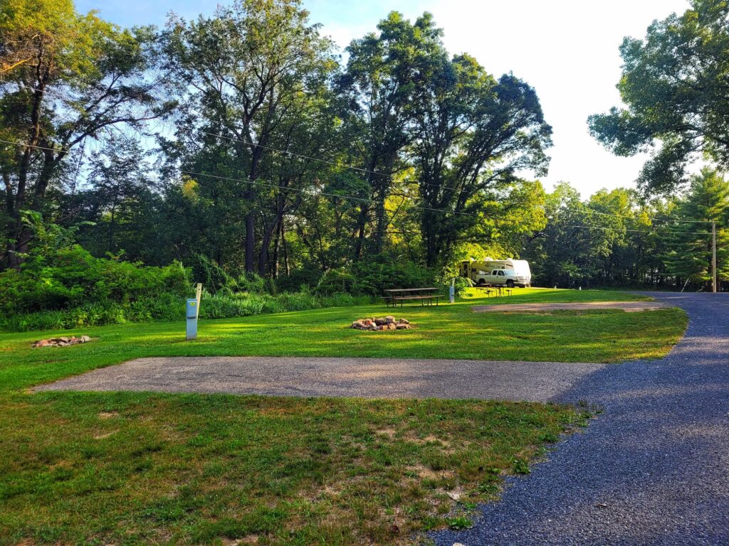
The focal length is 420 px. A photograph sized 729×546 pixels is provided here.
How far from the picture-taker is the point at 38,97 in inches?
830

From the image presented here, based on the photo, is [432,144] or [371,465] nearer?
[371,465]

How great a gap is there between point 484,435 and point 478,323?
27.6 feet

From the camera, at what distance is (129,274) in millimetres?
14961

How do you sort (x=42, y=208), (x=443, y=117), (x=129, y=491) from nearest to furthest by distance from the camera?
(x=129, y=491)
(x=42, y=208)
(x=443, y=117)

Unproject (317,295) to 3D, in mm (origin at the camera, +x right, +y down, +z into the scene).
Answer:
(-2443, 1175, 21797)

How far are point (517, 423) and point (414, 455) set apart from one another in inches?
47.8

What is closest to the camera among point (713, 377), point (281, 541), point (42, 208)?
point (281, 541)

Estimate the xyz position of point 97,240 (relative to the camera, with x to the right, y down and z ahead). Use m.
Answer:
(-17.32, -2.10, 26.95)

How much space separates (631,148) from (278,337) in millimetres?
21714

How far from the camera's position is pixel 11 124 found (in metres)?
21.1

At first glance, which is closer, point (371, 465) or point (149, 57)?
point (371, 465)

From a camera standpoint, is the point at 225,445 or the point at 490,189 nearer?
the point at 225,445

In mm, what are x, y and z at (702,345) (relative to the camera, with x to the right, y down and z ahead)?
(5836, 1248, 7188)

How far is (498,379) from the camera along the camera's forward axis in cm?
545

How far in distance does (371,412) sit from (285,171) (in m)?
23.4

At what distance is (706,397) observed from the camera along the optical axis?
14.2 ft

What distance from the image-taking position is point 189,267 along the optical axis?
18078 millimetres

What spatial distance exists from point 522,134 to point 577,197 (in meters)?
31.4

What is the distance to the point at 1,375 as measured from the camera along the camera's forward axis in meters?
6.03

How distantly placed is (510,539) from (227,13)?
89.2ft

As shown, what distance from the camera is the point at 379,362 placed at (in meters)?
6.70

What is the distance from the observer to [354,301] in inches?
838
